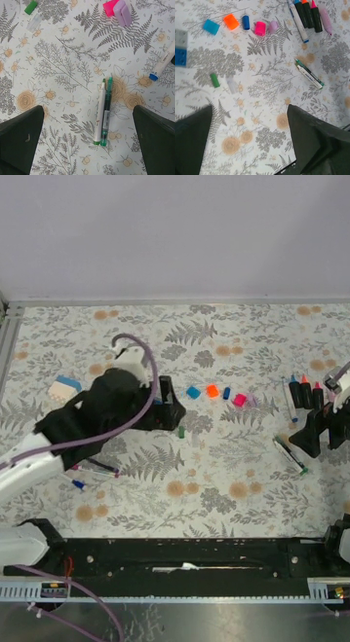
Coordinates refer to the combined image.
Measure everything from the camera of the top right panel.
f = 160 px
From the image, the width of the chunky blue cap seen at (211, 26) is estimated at 3.2 centimeters.
